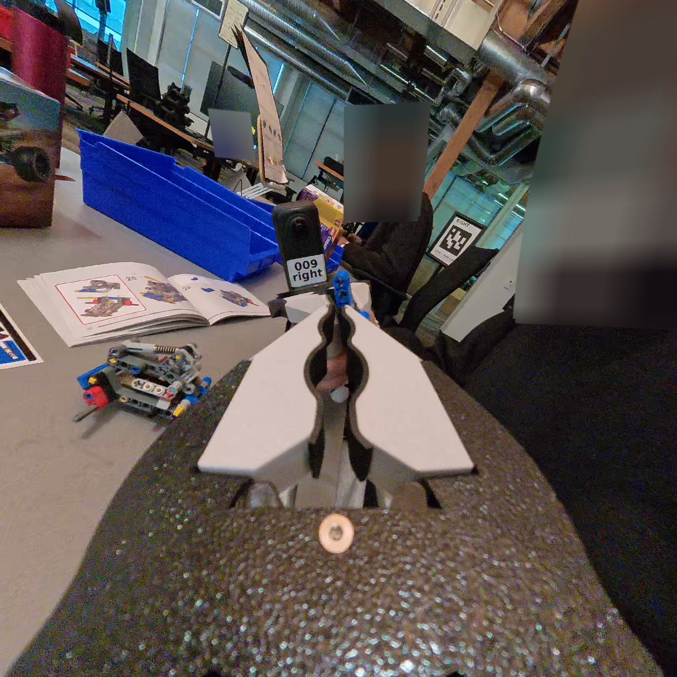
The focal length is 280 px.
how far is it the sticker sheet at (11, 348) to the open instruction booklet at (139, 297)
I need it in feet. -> About 0.4 ft apart.
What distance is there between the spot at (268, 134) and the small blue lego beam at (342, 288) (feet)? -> Best guess: 4.2 ft.
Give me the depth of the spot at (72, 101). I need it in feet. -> About 13.6 ft.
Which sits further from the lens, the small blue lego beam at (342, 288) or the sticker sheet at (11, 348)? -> It would be the sticker sheet.
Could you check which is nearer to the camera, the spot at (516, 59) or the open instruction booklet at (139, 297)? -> It's the open instruction booklet at (139, 297).
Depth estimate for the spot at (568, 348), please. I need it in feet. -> Around 0.9 ft.
